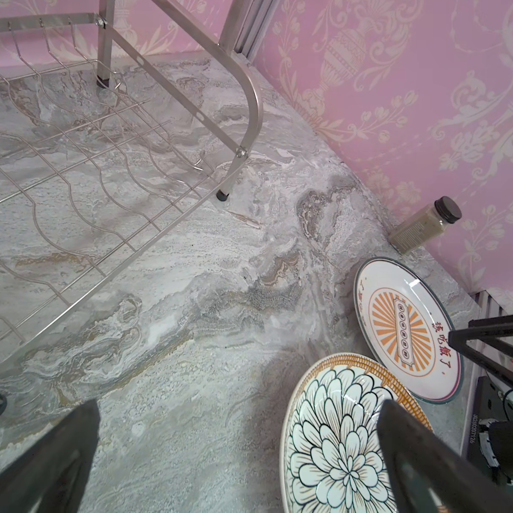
how much left or right till im lined up with the rack at (6, 186)
Use centimeters. Round it. Just the number. Positive means right.
Answer:
-23
How far off is the rack at (6, 186) from whoever took this picture in centimeters? Round it. Just the number.
Answer:
29
